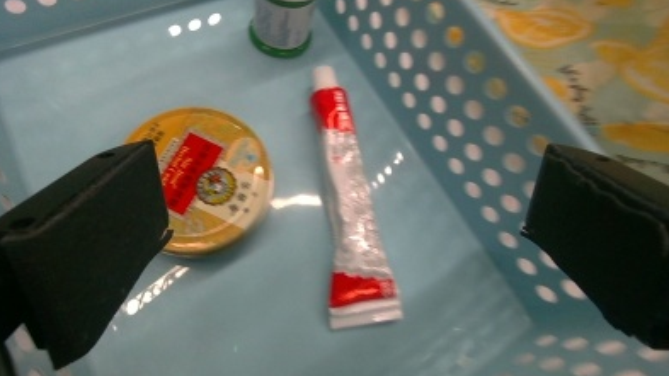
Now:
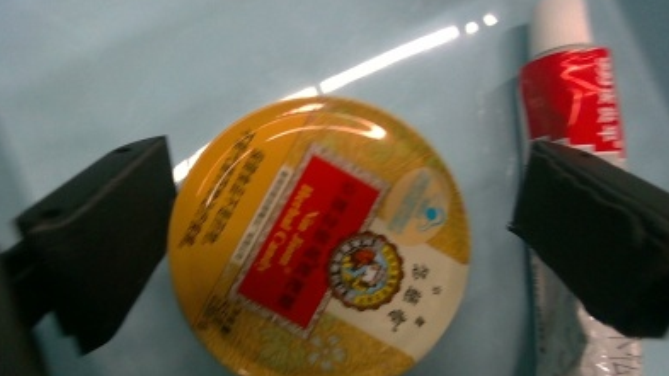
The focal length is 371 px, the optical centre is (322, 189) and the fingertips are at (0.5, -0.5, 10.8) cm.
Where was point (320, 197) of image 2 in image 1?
[192, 151]
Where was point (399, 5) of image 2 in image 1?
[249, 76]
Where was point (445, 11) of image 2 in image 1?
[274, 79]
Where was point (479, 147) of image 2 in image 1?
[294, 140]
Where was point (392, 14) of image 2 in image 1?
[245, 80]
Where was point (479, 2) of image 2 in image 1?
[292, 75]
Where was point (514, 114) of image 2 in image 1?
[313, 126]
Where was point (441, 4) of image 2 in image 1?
[271, 75]
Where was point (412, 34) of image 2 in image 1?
[256, 89]
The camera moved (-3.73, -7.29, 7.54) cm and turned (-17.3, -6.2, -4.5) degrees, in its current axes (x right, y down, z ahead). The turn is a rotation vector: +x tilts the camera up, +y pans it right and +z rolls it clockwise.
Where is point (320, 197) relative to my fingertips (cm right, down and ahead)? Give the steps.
Same point in image 1: (192, 151)
Lens distortion: small
Corrected for the turn = (192, 151) rotated by (17.3, 6.2, 4.5) degrees = (235, 24)
Shift in y = 24 − 197 = -173 px
Pixels from centre = 24 − 189 = -165 px
Depth = (focal length × move down − pixels from centre × move ahead) / shift = (371 × (-7.29) − (-165) × 7.54) / (-173) = (-2704.59 − (-1244.1)) / (-173) = -1460.49 / (-173) = 8.4 cm
Right of the camera = (x − centre x) × depth / focal length = (320 − 322) × 8.4 / 371 = 0.0 cm
Down from the camera = (y − centre y) × depth / focal length = (197 − 189) × 8.4 / 371 = 0.2 cm
Offset = (right, down, depth) − fingertips = (0.0, 0.2, 8.4) − (0.5, -0.5, 10.8) = (-0.5, 0.7, -2.4) cm
Between the fingers? yes
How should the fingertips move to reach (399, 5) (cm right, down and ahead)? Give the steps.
Same point in image 1: (249, 76)
Lens distortion: small
Corrected for the turn = (249, 76) rotated by (17.3, 6.2, 4.5) degrees = (297, -65)
Shift in x = 297 − 399 = -102 px
Pixels from centre = 297 − 322 = -25 px
Depth = (focal length × move right − pixels from centre × move ahead) / shift = (371 × (-3.73) − (-25) × 7.54) / (-102) = (-1383.83 − (-188.5)) / (-102) = -1195.33 / (-102) = 11.7 cm
Right of the camera = (x − centre x) × depth / focal length = (399 − 322) × 11.7 / 371 = 2.4 cm
Down from the camera = (y − centre y) × depth / focal length = (5 − 189) × 11.7 / 371 = -5.8 cm
Offset = (right, down, depth) − fingertips = (2.4, -5.8, 11.7) − (0.5, -0.5, 10.8) = (1.9, -5.3, 0.9) cm
Between the fingers? no
